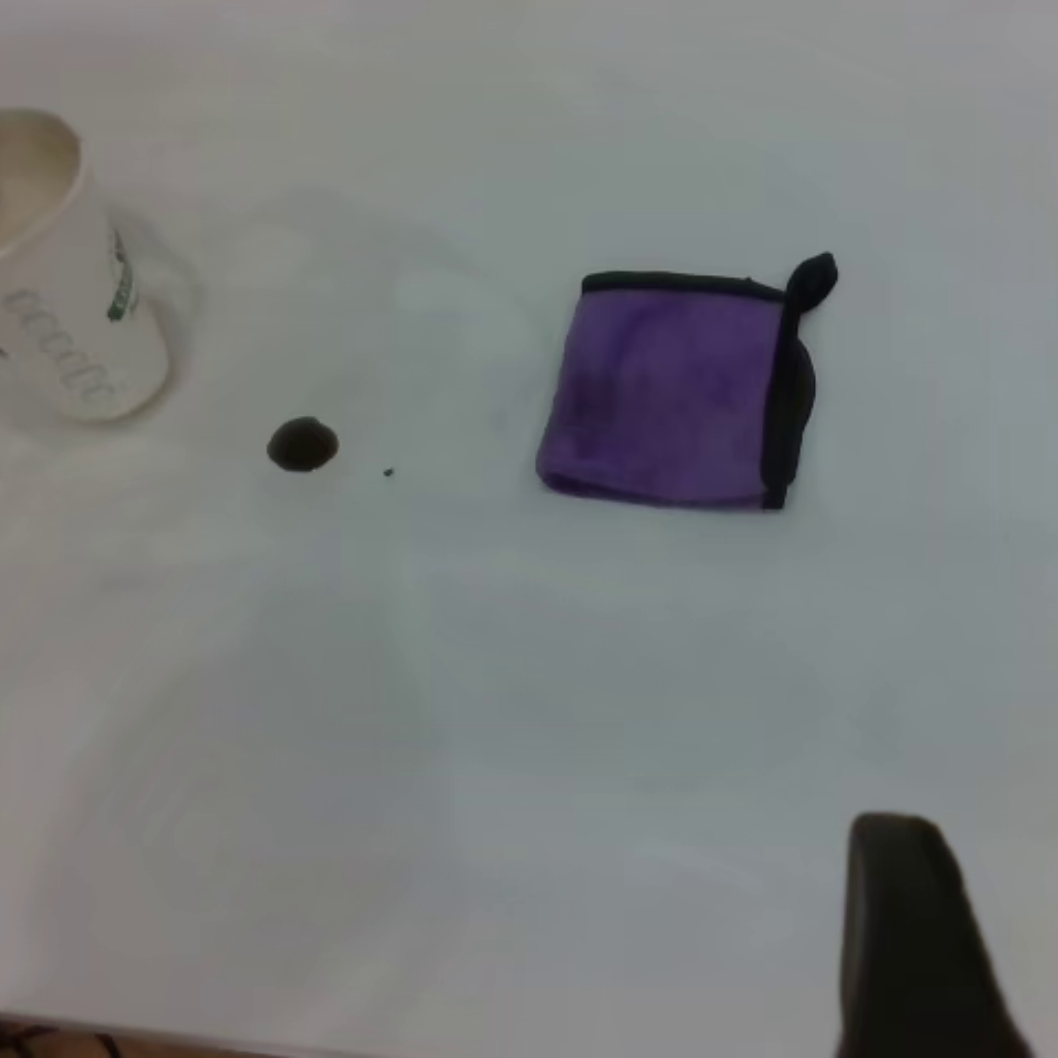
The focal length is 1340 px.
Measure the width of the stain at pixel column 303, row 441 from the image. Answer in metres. Close to 0.028 m.
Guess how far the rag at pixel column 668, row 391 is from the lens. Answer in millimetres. Estimated at 595 mm.
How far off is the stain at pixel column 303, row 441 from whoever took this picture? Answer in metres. It's about 0.605 m away.
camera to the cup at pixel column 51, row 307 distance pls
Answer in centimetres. I'd say 53.8 cm.
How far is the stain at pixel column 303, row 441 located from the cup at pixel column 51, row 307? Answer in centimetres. Roughly 11.8 cm.
